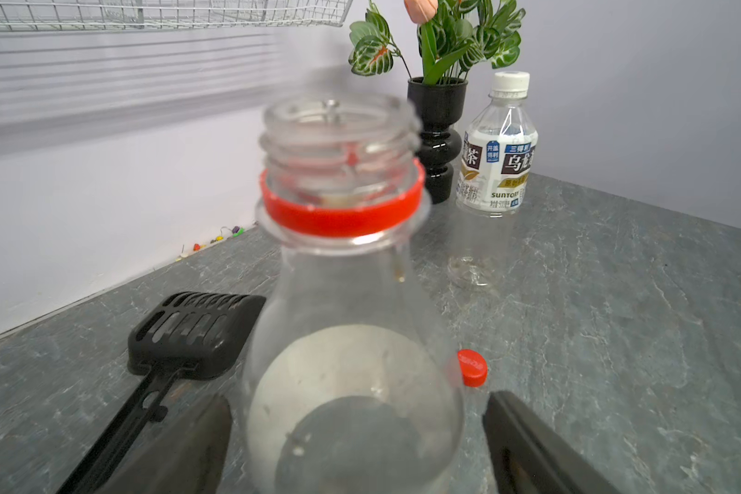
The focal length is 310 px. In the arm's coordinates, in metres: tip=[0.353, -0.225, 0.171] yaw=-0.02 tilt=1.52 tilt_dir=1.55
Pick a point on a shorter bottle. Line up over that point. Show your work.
Shorter bottle: pixel (496, 170)
Spot straight below the gripper: below the picture
Offset right in the picture ≈ 0.139 m
Offset up in the picture ≈ 0.226 m
Picture right, in the arm's axes = (cos(yaw), sin(yaw)) = (cos(-0.02), sin(-0.02)) = (1.000, -0.020)
Picture up, in the arm's axes = (-sin(yaw), cos(yaw)) = (0.020, 1.000)
Move = offset right · picture right + offset up · picture up = 0.139 · (1.000, -0.020) + 0.226 · (0.020, 1.000) = (0.144, 0.223) m
Target = tip + move = (0.353, -0.225) + (0.144, 0.223) = (0.497, -0.002) m
Distance to move = √(0.144² + 0.223²) = 0.265 m
Lined up already (within 0.02 m)? 0.265 ≥ 0.02, so no
